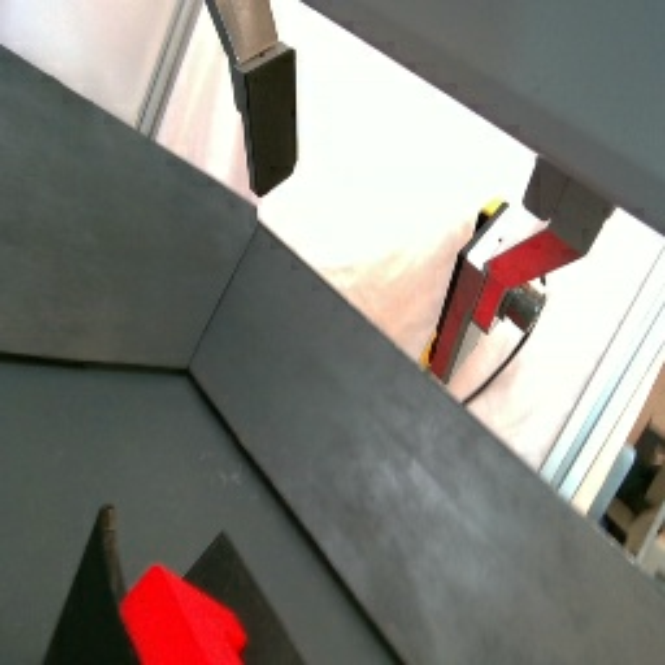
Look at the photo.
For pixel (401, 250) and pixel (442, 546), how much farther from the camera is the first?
Around 9.0 in

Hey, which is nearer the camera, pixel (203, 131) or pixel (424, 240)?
Pixel (424, 240)

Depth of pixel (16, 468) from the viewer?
Around 10.6 in

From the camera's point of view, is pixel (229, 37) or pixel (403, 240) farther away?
Pixel (403, 240)

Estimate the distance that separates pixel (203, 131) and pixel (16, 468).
Around 28.2 in

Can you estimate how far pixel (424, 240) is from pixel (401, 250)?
Around 1.4 in

